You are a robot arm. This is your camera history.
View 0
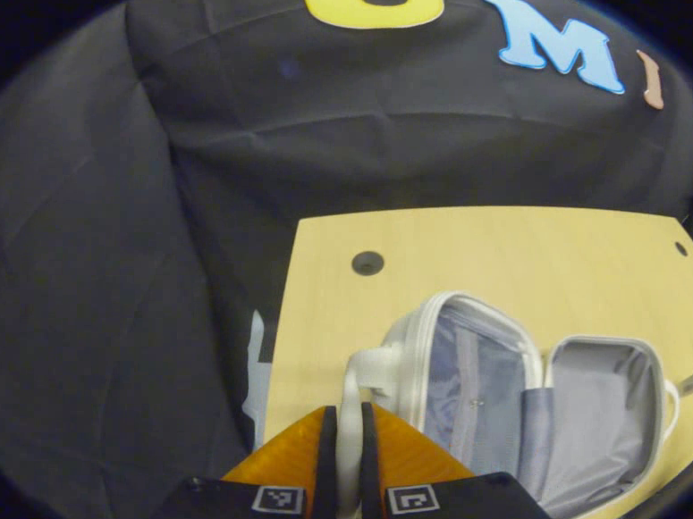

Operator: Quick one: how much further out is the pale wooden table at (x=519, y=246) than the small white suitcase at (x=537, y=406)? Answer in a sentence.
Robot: Seen from the camera, the pale wooden table at (x=519, y=246) lies further off than the small white suitcase at (x=537, y=406) by about 301 mm.
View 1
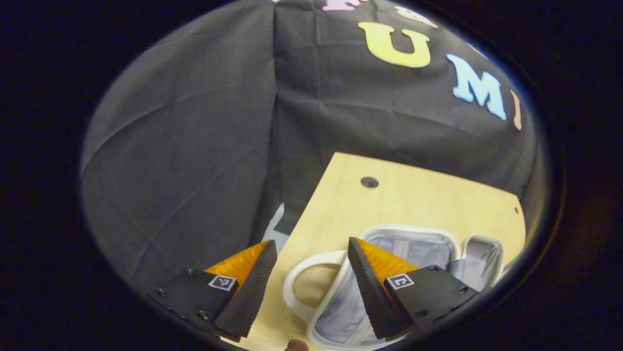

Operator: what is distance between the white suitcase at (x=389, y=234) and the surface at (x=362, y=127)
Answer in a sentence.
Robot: The estimated distance from the surface at (x=362, y=127) to the white suitcase at (x=389, y=234) is 624 mm.
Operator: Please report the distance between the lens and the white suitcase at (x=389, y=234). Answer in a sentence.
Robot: The z-distance from the camera to the white suitcase at (x=389, y=234) is 295 mm.
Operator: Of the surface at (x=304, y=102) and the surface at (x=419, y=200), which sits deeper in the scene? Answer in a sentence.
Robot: From the camera's viewpoint, the farther of the surface at (x=304, y=102) and the surface at (x=419, y=200) is the surface at (x=304, y=102).
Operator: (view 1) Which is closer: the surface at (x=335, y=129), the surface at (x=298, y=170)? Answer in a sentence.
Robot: Looking at the surface at (x=335, y=129) and the surface at (x=298, y=170), the camera sits closer to the surface at (x=335, y=129).
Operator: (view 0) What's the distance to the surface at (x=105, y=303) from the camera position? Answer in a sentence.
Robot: The surface at (x=105, y=303) sits 523 mm from the camera.
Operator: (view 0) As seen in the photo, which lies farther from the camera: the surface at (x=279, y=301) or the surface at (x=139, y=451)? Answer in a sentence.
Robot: Of the surface at (x=279, y=301) and the surface at (x=139, y=451), the one farther from the camera is the surface at (x=279, y=301).
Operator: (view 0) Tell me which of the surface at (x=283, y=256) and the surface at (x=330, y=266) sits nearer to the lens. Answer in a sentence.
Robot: Weighing the surface at (x=283, y=256) against the surface at (x=330, y=266) for camera distance, the nearer is the surface at (x=330, y=266).
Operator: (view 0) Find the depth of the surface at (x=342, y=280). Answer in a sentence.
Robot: Seen from the camera, the surface at (x=342, y=280) lies at a depth of 552 mm.
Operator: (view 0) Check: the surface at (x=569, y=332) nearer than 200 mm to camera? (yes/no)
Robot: No
